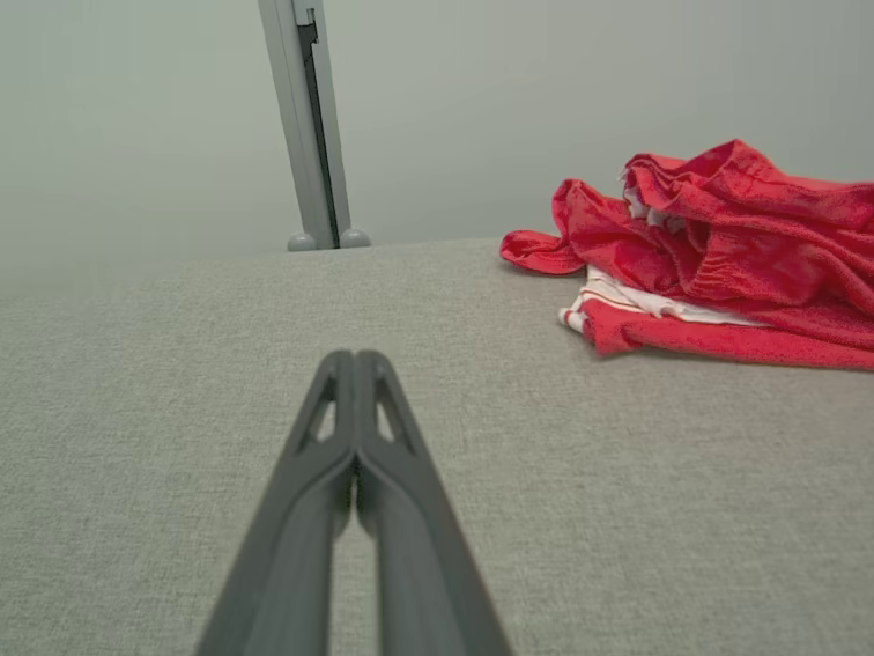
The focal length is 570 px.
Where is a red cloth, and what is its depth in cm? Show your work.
Pixel: (819, 257)
Edges: (737, 359), (754, 149)
Size in the image = sqrt((754 - 737)**2 + (359 - 149)**2) = 211 px
True size ~ 10.2 cm
Depth = focal length * true size / size in the image = 570 * 10.2 / 211 = 27.6 cm
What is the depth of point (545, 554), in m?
0.212
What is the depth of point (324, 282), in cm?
40.6
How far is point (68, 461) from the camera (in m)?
0.276
